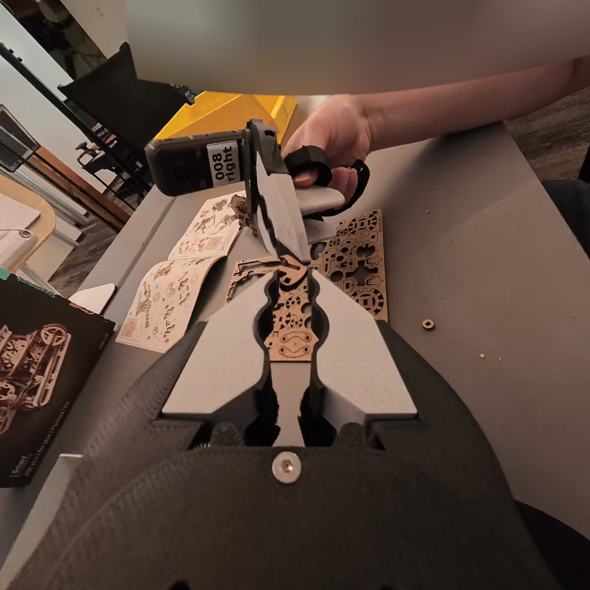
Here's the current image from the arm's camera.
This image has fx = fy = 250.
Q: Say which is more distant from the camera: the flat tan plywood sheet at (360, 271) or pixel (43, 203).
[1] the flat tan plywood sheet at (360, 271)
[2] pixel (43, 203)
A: [2] pixel (43, 203)
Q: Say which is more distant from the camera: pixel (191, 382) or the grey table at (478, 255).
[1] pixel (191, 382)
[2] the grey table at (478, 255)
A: [2] the grey table at (478, 255)
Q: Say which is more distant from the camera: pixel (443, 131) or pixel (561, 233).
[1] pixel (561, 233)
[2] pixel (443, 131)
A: [2] pixel (443, 131)
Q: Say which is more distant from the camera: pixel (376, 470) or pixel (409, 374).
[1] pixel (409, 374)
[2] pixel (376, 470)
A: [1] pixel (409, 374)
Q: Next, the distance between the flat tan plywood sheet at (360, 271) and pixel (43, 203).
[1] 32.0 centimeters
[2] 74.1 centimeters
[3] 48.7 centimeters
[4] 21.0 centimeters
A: [3] 48.7 centimeters
